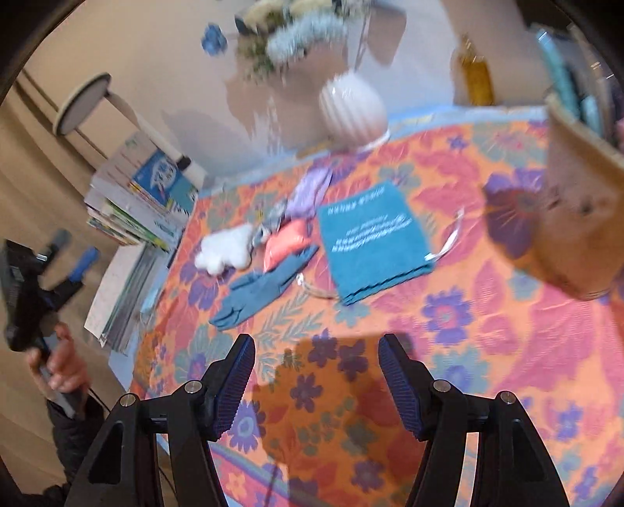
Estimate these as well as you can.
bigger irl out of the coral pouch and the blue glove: the blue glove
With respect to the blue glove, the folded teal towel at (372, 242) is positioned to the right in the frame.
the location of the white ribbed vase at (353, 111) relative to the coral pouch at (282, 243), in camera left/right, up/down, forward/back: 8.5 cm to the right, 18.0 cm up and 0.1 cm forward
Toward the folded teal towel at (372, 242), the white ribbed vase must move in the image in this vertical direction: down.
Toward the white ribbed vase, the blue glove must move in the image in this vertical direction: up.
